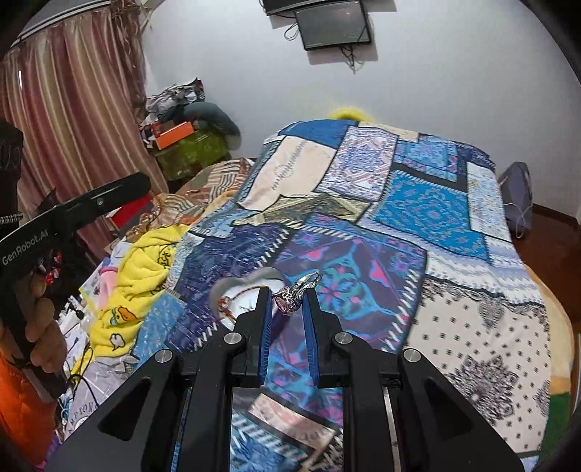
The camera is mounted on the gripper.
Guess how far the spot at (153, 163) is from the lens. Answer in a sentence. Along the camera's viewing axis, the spot at (153, 163) is 1571mm out.
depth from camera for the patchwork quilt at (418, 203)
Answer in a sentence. The distance between the lens and the patchwork quilt at (418, 203) is 449mm.
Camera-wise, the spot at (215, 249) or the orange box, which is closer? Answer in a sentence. Of the spot at (215, 249) and the orange box, the one in front from the camera's view is the spot at (215, 249).
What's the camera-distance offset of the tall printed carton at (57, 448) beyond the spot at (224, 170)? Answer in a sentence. I can't spot any tall printed carton.
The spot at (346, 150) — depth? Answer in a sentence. Relative to the camera, the spot at (346, 150) sits at a depth of 614mm.
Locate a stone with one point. I can't tell, because I don't see any stone.
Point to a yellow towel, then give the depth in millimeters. (142, 276), 473mm
